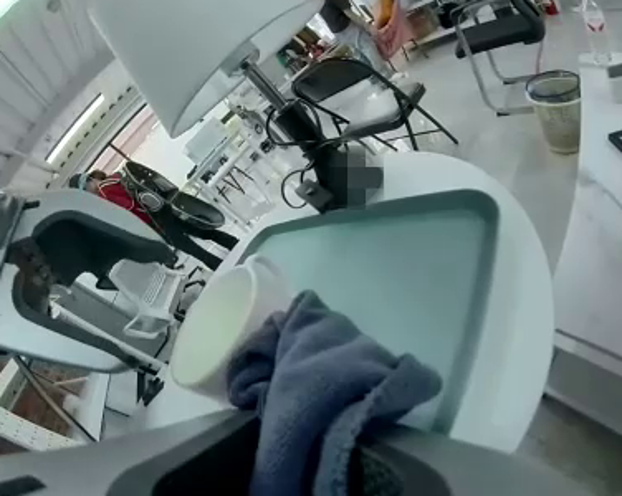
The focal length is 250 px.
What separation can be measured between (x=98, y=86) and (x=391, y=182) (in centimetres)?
430.0

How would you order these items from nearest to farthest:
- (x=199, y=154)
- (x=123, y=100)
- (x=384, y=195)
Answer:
(x=384, y=195), (x=199, y=154), (x=123, y=100)

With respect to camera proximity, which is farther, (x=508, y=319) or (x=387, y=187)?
(x=387, y=187)

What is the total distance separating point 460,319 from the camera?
14.2 cm

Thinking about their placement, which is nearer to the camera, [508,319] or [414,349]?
[508,319]

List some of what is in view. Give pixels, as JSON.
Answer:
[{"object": "dark blue cloth", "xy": [323, 395]}]

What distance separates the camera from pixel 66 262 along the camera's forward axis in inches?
5.24

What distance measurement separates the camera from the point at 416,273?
0.187 metres

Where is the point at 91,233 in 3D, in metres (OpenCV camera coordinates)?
(-0.147, -0.015, 0.133)

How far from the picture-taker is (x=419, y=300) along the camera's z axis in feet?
0.558

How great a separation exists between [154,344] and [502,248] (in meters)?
2.339

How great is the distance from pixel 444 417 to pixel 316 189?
25.5 cm

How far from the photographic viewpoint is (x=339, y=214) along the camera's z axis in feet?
0.959

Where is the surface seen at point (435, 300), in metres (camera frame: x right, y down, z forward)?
(0.086, 0.033, 0.162)

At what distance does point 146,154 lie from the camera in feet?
11.668

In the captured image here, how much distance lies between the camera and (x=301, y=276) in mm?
275

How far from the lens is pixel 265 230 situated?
0.397m

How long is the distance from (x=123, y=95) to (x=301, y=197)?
193.00 inches
